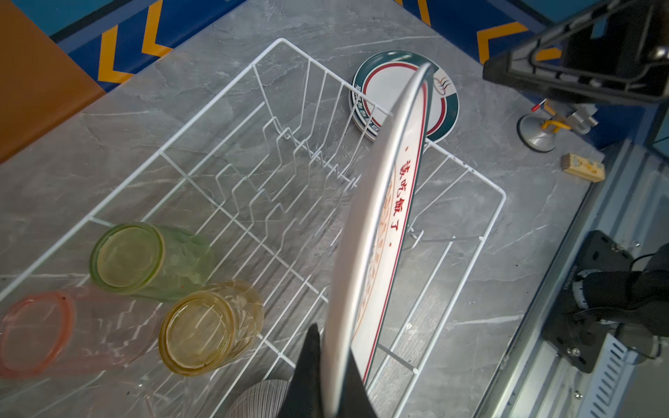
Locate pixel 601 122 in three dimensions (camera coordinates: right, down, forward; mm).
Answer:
(520, -146, 441)

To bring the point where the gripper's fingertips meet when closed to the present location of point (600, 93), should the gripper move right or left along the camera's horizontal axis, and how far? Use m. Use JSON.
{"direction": "right", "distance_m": 0.175}

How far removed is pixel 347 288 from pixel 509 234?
1.375 ft

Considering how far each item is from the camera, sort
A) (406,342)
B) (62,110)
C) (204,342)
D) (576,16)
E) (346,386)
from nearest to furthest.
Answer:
(346,386) < (576,16) < (204,342) < (406,342) < (62,110)

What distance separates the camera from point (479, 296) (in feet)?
1.13

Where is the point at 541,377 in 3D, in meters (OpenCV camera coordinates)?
(0.296, 0.220, 0.321)

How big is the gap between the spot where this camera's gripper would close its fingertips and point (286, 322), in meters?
0.25

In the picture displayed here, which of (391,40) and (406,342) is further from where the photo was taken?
(391,40)

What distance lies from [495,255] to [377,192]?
1.273 ft

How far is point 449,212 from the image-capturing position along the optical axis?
0.38m

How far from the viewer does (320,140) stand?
15.59 inches

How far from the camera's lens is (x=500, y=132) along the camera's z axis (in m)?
0.43

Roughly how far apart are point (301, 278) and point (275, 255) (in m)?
0.05

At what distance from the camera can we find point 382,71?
0.41 metres

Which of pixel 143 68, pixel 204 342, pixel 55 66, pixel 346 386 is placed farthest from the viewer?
pixel 143 68

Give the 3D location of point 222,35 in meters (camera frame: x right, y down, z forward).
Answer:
(-0.196, -0.301, 0.444)

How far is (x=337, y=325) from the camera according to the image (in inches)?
2.76

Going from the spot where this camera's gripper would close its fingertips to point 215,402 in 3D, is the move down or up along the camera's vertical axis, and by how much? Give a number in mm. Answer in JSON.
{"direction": "down", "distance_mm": 172}

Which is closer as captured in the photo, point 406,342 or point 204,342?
point 204,342

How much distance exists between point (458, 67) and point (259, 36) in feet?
1.29

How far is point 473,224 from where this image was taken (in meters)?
0.38

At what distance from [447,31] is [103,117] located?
69.8cm

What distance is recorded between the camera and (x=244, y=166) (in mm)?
372

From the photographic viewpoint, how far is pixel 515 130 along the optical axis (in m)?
0.43

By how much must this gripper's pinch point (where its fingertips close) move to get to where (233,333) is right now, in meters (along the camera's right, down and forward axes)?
(-0.081, 0.056, 0.113)

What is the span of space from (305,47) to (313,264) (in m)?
0.38

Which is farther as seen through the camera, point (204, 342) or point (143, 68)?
point (143, 68)
